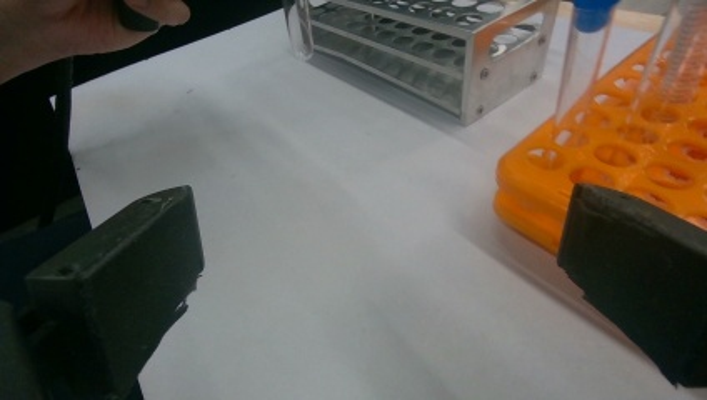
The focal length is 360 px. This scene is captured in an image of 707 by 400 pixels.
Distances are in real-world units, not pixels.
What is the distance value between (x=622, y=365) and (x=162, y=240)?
0.18 meters

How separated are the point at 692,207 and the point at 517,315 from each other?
8.3 centimetres

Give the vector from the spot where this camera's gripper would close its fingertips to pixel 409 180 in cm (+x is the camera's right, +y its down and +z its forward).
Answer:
(3.0, -2.0, 13.9)

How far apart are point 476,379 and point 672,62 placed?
0.19m

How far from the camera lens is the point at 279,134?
1.037ft

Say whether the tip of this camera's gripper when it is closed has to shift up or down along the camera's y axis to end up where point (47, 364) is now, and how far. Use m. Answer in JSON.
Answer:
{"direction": "down", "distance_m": 0.018}

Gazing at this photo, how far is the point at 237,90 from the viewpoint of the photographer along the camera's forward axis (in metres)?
0.39

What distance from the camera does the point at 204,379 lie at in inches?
6.84

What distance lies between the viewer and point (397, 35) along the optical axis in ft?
1.01

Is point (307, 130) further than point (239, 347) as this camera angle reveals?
Yes

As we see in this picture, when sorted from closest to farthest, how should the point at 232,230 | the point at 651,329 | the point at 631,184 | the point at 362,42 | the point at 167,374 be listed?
the point at 651,329, the point at 631,184, the point at 167,374, the point at 232,230, the point at 362,42

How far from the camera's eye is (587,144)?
0.591 ft

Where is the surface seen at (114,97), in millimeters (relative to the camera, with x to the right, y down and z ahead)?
(-279, -120, 421)

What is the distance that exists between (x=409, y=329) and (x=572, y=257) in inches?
4.34

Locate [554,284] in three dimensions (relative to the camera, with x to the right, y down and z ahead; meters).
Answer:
(0.102, 0.043, 0.182)

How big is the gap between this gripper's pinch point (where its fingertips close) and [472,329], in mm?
95

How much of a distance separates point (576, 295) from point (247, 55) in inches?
16.86

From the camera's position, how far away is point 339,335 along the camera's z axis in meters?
0.18

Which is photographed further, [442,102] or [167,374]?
[442,102]

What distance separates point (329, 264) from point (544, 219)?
116 millimetres

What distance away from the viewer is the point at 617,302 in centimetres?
7.3

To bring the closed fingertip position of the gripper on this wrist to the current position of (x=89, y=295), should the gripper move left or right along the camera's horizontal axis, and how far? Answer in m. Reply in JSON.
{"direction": "left", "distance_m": 0.050}

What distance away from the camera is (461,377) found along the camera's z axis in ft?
0.52

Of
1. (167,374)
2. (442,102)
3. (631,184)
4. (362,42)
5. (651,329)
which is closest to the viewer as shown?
(651,329)

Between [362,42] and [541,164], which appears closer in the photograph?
[541,164]

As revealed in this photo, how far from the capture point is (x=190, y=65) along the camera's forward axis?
454mm

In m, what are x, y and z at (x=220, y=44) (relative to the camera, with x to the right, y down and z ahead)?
(-0.180, -0.212, 0.492)
